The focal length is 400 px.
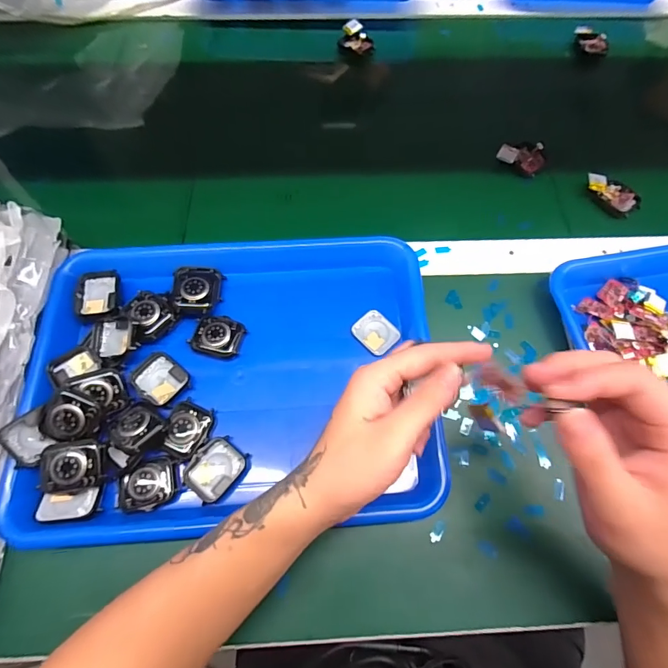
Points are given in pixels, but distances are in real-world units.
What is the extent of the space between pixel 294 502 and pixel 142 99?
807 mm

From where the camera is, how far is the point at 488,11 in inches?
22.89

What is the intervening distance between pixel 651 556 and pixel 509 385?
4.15 inches

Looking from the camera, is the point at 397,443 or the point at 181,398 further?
the point at 181,398

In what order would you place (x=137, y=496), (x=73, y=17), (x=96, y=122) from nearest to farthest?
1. (x=137, y=496)
2. (x=73, y=17)
3. (x=96, y=122)

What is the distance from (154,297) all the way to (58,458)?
0.483 ft

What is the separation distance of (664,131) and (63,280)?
1543mm

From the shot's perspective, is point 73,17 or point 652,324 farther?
point 73,17

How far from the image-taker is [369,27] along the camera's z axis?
0.614 m

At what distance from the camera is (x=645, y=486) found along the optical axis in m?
0.189

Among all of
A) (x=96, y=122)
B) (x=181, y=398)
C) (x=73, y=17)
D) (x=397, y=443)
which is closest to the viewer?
(x=397, y=443)

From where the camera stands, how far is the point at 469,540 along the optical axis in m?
0.307

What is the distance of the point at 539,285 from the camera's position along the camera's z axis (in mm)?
388

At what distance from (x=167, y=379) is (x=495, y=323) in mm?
305

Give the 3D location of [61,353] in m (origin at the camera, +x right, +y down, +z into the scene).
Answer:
(-0.234, 0.018, 0.360)

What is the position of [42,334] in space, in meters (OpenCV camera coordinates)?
(-0.246, 0.001, 0.354)

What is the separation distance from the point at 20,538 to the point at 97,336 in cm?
16.0

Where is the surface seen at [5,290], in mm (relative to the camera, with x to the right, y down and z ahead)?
(-250, -33, 322)

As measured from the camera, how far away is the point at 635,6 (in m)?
0.571

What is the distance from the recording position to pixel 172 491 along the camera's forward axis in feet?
1.040

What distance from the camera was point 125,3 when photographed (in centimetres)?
57.9

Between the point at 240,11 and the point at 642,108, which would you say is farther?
the point at 642,108

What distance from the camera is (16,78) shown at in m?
0.615
